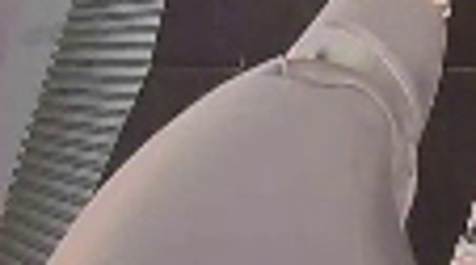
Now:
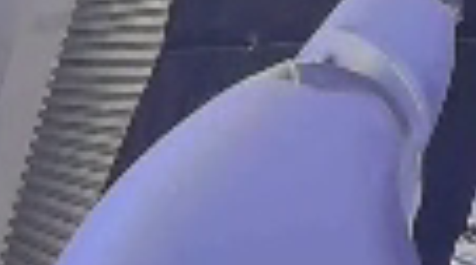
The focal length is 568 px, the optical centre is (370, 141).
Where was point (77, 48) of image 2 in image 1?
[67, 62]
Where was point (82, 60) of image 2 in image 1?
[71, 75]
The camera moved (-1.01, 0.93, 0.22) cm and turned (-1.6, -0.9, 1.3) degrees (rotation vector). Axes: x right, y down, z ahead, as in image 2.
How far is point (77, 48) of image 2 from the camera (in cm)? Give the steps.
Same point in image 1: (67, 62)
Lens distortion: too large to triangulate
Depth by eye ≈ 136.9 cm
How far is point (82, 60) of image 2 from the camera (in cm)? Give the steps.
Same point in image 1: (71, 75)
Lens distortion: too large to triangulate
Depth by eye ≈ 134.6 cm
